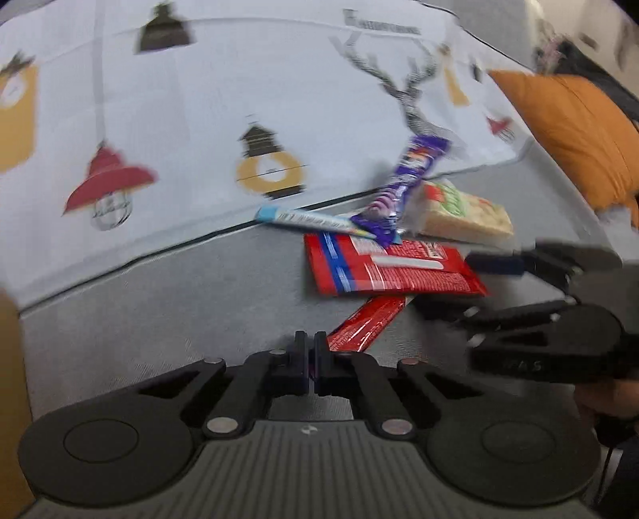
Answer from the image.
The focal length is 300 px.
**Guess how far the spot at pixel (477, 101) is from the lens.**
~17.7 inches

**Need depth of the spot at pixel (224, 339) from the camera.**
~6.2 inches

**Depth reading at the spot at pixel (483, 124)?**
~17.1 inches

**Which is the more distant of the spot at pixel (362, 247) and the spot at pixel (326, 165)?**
the spot at pixel (326, 165)

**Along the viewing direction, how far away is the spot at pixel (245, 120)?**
~9.3 inches

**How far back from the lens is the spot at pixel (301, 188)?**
~9.5 inches

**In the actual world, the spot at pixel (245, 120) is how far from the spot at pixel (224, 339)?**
~7.4 inches

